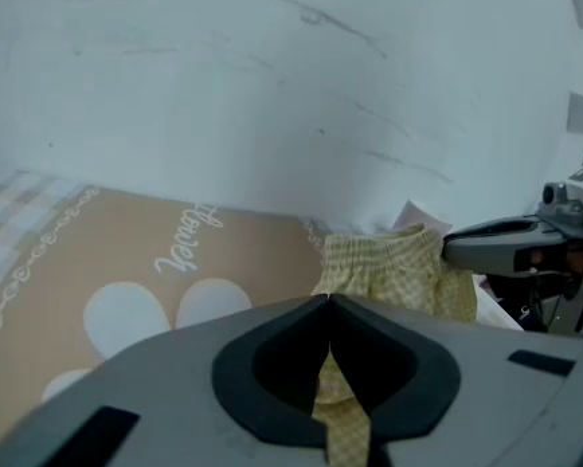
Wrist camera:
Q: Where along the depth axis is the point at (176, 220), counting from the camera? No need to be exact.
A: around 0.24m
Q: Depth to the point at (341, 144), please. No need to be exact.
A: around 0.27m
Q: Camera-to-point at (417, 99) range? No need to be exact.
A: around 0.24m
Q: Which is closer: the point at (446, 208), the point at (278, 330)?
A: the point at (278, 330)
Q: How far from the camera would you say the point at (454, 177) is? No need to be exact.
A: around 0.36m
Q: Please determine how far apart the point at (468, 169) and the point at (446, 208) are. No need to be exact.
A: around 0.11m
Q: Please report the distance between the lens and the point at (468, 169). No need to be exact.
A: around 0.36m
